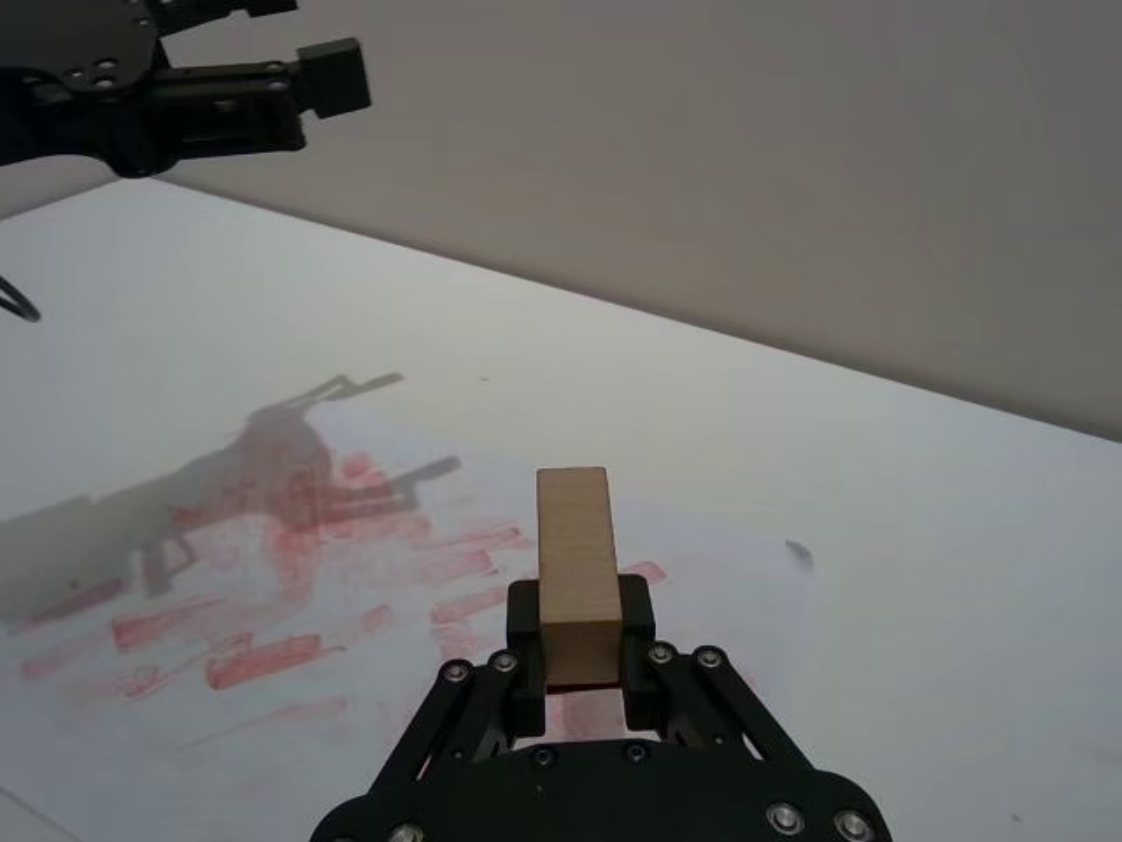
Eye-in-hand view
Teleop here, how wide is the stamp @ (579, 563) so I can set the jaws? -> Approximately 0.018 m
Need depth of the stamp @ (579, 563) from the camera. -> Approximately 0.163 m
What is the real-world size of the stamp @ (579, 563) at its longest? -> Approximately 0.052 m
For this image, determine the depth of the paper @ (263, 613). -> Approximately 0.292 m
